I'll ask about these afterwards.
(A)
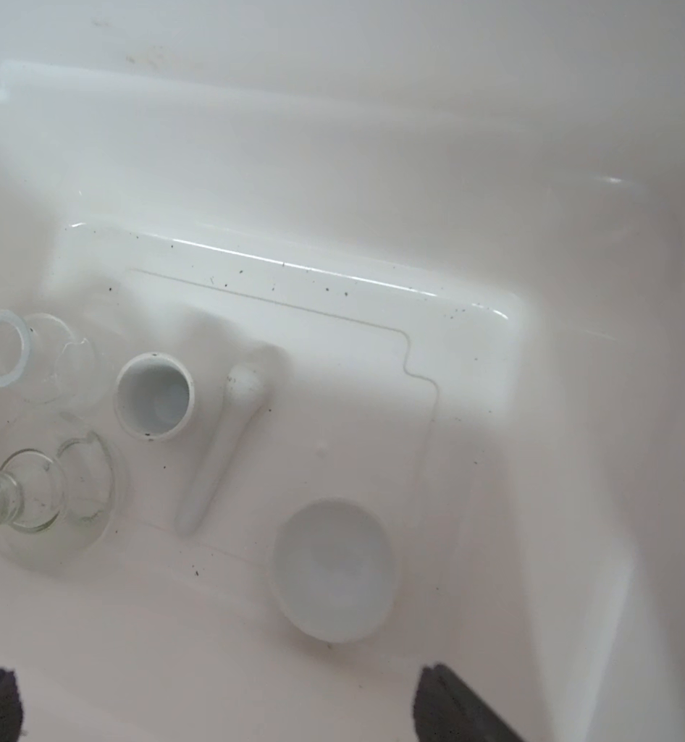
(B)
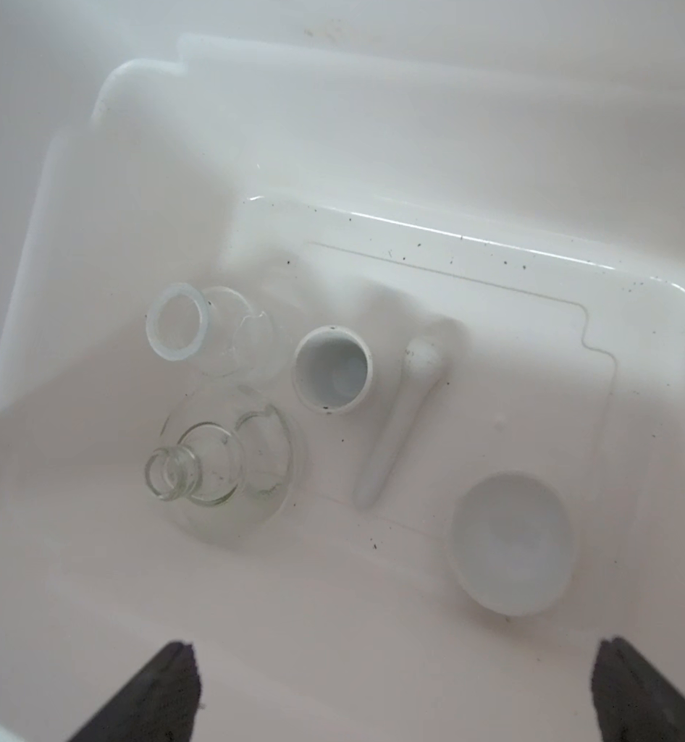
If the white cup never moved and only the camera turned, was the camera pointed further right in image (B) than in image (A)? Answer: No
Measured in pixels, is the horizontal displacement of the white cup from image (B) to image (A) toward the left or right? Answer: Left
